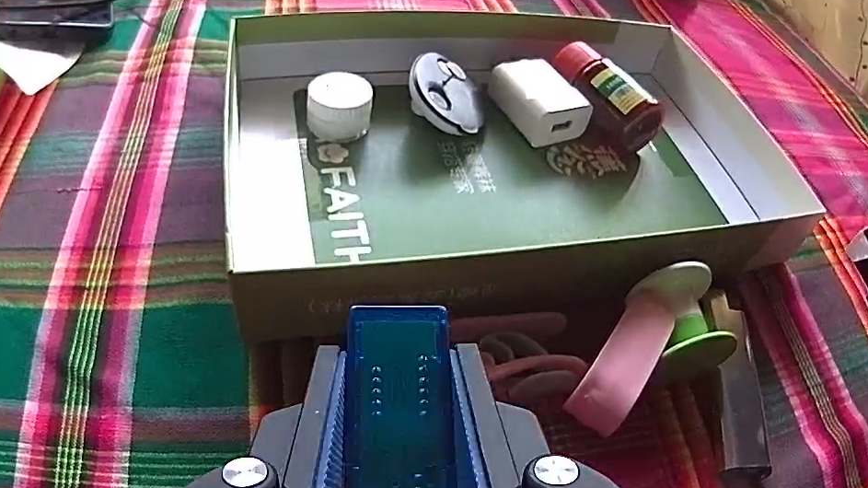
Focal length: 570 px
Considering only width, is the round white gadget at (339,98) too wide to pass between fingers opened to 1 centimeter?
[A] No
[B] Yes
[B] Yes
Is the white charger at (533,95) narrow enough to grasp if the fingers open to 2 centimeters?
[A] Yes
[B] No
[B] No
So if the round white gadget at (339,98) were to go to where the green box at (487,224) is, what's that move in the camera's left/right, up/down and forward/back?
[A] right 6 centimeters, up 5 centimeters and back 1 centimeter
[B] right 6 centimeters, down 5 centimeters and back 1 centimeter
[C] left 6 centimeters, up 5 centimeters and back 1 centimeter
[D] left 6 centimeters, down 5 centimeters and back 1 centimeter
[B] right 6 centimeters, down 5 centimeters and back 1 centimeter
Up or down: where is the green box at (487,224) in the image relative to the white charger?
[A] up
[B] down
[B] down
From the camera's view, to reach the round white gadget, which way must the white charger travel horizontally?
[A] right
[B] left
[B] left
